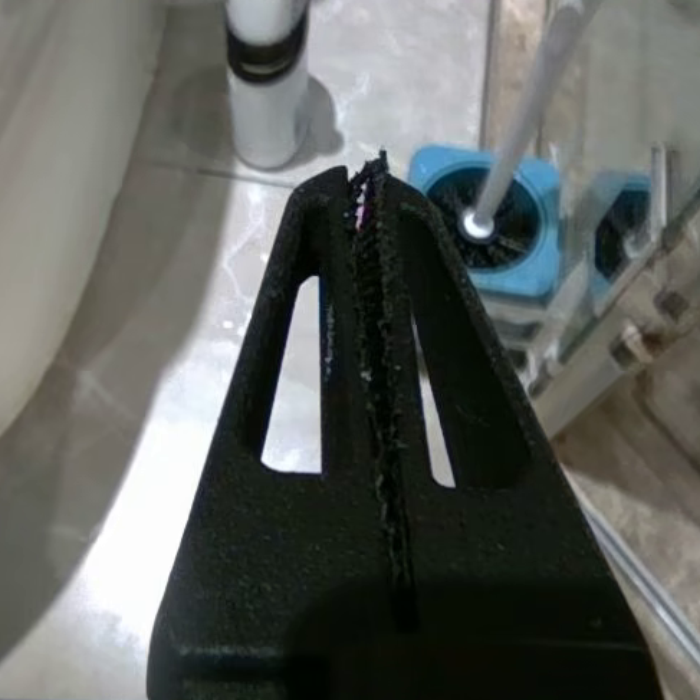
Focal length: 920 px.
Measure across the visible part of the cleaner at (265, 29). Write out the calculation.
True size ≈ 5.5 cm
Edge pixels: (227, 29), (305, 29)
Apparent size = 305 - 227 = 78 px
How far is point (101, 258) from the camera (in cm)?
76.6
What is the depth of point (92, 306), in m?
0.751
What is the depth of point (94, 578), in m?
0.664
